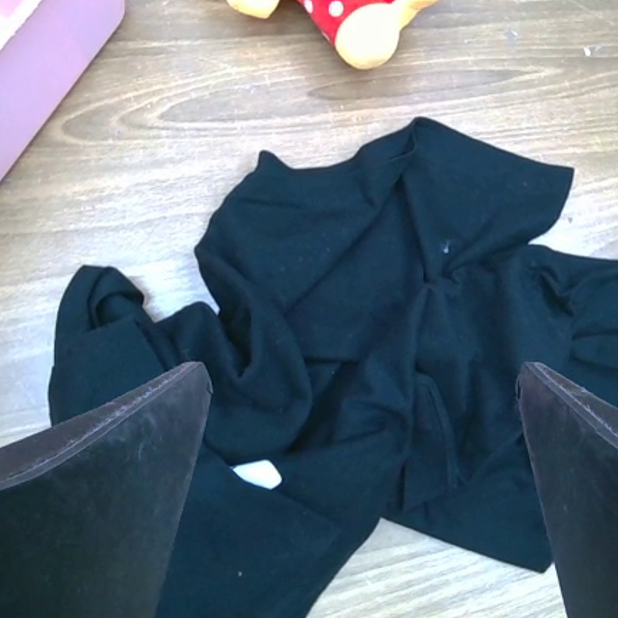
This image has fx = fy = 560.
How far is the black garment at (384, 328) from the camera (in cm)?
34.4
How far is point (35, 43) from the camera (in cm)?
27.9
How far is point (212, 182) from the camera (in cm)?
35.0
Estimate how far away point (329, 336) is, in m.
0.334
